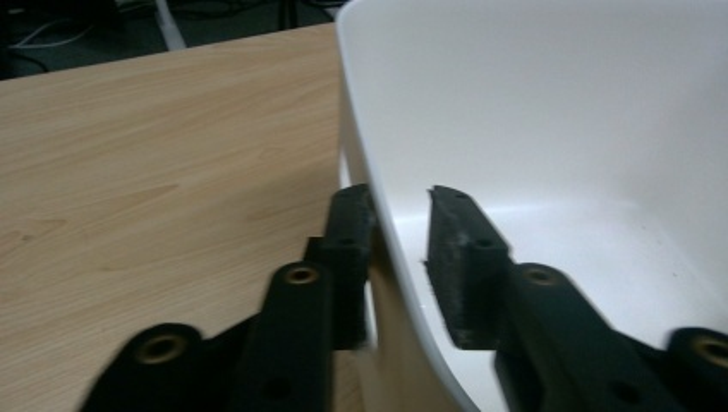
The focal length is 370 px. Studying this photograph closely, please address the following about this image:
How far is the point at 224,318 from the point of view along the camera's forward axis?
0.694ft

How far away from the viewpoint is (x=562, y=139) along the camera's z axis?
9.67 inches

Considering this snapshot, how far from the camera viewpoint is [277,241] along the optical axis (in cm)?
24.8

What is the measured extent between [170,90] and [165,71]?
36 mm

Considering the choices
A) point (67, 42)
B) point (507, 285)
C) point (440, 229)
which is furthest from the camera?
point (67, 42)

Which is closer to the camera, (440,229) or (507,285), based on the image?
(507,285)

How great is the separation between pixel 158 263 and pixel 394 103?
173 mm

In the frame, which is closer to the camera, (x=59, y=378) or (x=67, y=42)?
(x=59, y=378)

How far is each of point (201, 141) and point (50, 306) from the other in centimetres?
15.2

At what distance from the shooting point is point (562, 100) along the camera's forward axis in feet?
0.749

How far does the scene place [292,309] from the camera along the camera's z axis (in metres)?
0.063

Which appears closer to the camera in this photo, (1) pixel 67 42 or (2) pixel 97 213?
(2) pixel 97 213

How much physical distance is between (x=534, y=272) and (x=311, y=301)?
1.71 inches

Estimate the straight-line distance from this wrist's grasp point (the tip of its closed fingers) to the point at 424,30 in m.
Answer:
0.120

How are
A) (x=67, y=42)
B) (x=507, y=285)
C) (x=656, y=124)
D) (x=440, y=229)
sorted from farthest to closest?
1. (x=67, y=42)
2. (x=656, y=124)
3. (x=440, y=229)
4. (x=507, y=285)

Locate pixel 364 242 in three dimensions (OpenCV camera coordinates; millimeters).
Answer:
(0, 8, 80)

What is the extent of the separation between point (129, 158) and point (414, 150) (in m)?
0.220

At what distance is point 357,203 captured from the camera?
9.6cm

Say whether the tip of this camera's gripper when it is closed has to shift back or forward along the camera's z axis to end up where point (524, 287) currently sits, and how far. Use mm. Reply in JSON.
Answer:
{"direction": "back", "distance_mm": 46}

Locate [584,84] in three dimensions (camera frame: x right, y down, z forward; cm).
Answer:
(13.4, -7.4, 22.4)

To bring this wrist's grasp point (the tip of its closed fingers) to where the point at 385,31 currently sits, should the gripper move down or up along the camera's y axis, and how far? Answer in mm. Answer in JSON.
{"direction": "up", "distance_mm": 92}

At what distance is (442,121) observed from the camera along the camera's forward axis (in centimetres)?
22.0

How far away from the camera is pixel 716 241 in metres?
0.235

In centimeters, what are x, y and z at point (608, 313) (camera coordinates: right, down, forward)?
(14.7, 6.4, 22.3)

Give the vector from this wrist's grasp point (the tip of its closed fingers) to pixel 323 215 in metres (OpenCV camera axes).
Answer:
(-0.038, -0.001, 0.152)

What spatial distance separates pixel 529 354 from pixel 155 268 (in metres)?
0.229

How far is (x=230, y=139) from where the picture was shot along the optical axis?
310 millimetres
